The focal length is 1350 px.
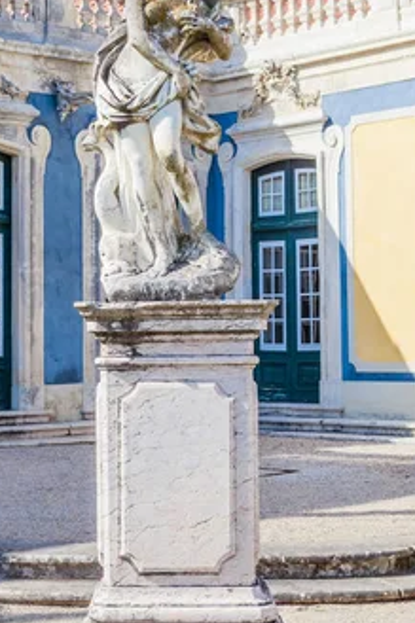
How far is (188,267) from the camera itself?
4015mm

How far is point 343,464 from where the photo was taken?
10.0 meters

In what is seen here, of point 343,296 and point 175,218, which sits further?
point 343,296

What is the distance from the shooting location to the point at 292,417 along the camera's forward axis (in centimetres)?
1263

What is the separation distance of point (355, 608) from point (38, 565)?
54.3 inches

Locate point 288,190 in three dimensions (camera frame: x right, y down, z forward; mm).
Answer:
(784, -1166, 12935)

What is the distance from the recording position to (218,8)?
4.45 m

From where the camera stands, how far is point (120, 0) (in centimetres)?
1321

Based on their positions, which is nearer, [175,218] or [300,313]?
[175,218]

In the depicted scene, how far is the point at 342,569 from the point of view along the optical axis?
19.7ft

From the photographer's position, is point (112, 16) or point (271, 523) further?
point (112, 16)

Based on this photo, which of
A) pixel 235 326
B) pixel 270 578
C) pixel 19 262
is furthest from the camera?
pixel 19 262

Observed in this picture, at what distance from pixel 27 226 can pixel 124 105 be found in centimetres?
820

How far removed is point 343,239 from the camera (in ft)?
40.6

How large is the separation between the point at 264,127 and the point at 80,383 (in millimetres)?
2991

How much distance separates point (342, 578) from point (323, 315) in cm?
665

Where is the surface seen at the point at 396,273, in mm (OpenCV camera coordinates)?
(1678, -336, 11962)

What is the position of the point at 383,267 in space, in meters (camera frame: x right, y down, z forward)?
(1.57, -0.39, 12.05)

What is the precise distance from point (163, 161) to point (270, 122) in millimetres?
8753

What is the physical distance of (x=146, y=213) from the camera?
13.6 ft

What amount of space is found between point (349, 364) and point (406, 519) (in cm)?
510

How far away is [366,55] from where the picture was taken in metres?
12.1

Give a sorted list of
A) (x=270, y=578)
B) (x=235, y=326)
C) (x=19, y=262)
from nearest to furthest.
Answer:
1. (x=235, y=326)
2. (x=270, y=578)
3. (x=19, y=262)
